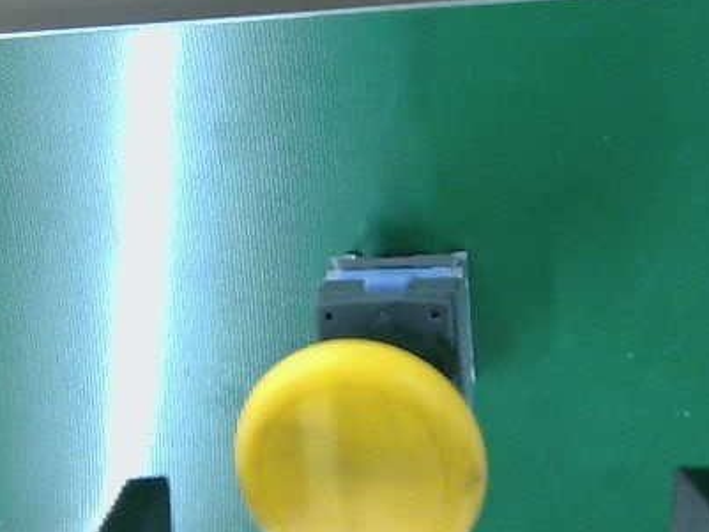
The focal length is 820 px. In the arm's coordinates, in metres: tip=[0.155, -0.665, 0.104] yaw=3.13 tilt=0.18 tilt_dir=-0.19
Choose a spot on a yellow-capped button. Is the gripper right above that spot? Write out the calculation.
Yellow-capped button: at (358, 449)
Spot straight below the gripper: (416, 488)
Offset right in the picture ≈ -0.010 m
Offset up in the picture ≈ 0.011 m
Picture right, in the arm's axes = (cos(yaw), sin(yaw)) = (cos(3.13), sin(3.13)) = (-1.000, 0.012)
Picture up, in the arm's axes = (-sin(yaw), cos(yaw)) = (-0.012, -1.000)
Move = offset right × picture right + offset up × picture up = -0.010 × (-1.000, 0.012) + 0.011 × (-0.012, -1.000) = (0.010, -0.011) m
Goal = tip + move = (0.155, -0.665) + (0.010, -0.011) = (0.165, -0.676) m
Length of the move = √(0.010² + (-0.011)²) = 0.015 m
Lined up (within 0.02 m)? 0.015 < 0.02, so yes
